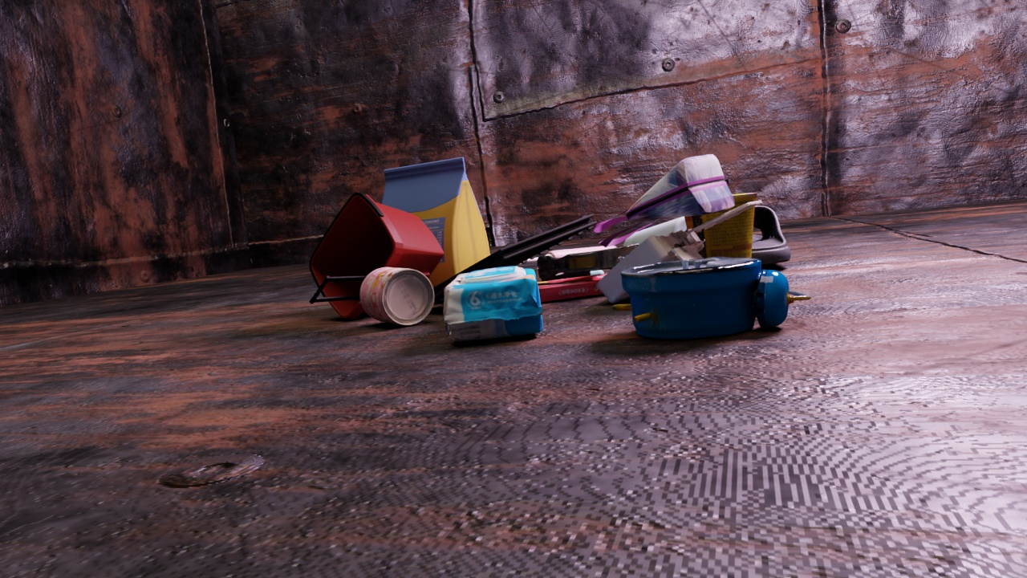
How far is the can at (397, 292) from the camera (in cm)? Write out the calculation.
Endpoints: (359, 296), (434, 296)
Physical size ~ 8.9 cm
Size in pixels = 434 - 359 = 75 px
Focal length ~ 740 px
Distance = focal length * physical size / size in pixels = 740 * 8.9 / 75 = 87.8 cm
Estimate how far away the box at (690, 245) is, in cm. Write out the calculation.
Endpoints: (599, 289), (761, 201)
Physical size ~ 21.6 cm
Size in pixels = sqrt((761 - 599)**2 + (289 - 201)**2) = 184 px
Distance = focal length * physical size / size in pixels = 740 * 21.6 / 184 = 86.9 cm
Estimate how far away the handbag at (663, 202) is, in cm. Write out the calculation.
Endpoints: (593, 230), (729, 187)
Physical size ~ 17.3 cm
Size in pixels = sqrt((729 - 593)**2 + (230 - 187)**2) = 143 px
Distance = focal length * physical size / size in pixels = 740 * 17.3 / 143 = 89.5 cm
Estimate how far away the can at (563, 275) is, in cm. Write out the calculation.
Endpoints: (538, 275), (589, 270)
Physical size ~ 7.9 cm
Size in pixels = sqrt((589 - 538)**2 + (275 - 270)**2) = 51 px
Distance = focal length * physical size / size in pixels = 740 * 7.9 / 51 = 114.6 cm
